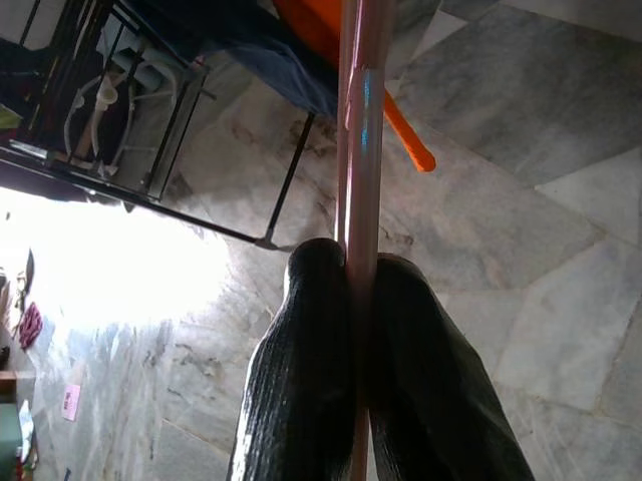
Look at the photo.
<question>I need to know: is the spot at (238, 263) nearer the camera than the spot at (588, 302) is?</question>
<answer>no</answer>
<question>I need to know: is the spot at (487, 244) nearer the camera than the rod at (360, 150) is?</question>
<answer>no</answer>
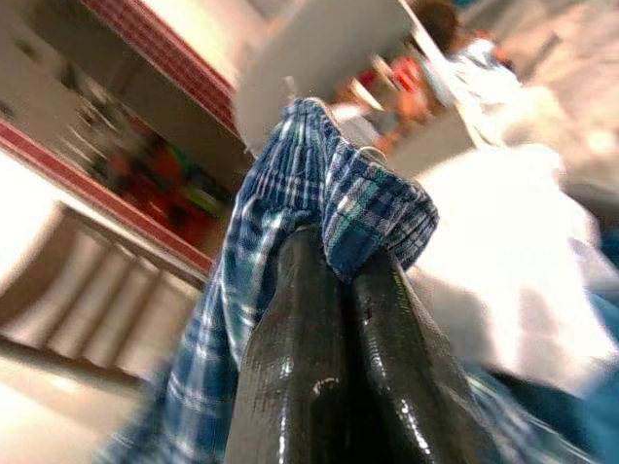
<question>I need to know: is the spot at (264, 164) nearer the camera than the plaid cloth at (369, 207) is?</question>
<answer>no</answer>
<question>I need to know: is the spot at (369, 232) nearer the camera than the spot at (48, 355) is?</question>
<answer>yes</answer>
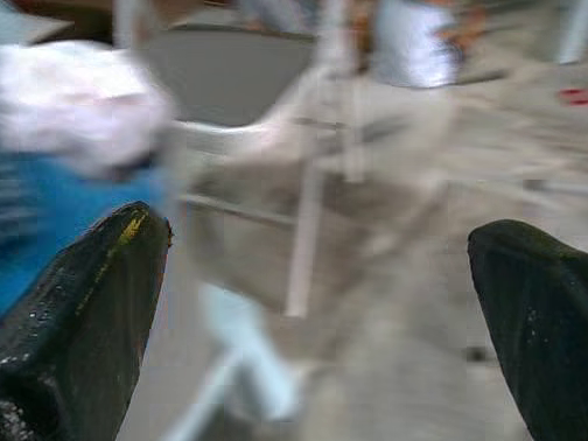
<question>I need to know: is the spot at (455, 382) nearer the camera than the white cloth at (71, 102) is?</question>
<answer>no</answer>
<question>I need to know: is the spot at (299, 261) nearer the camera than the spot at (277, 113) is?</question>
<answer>no</answer>
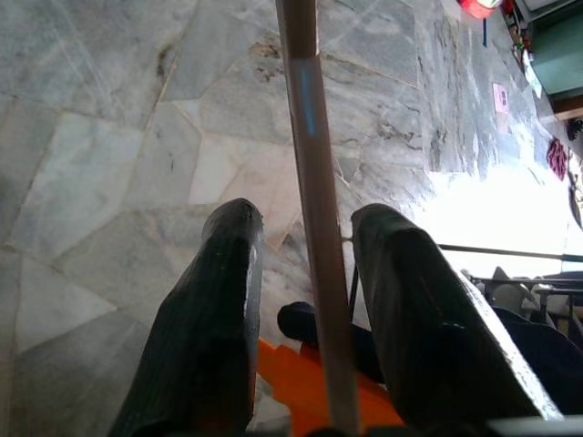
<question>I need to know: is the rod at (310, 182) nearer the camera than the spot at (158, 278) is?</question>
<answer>yes</answer>
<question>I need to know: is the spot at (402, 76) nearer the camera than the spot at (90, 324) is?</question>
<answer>no</answer>
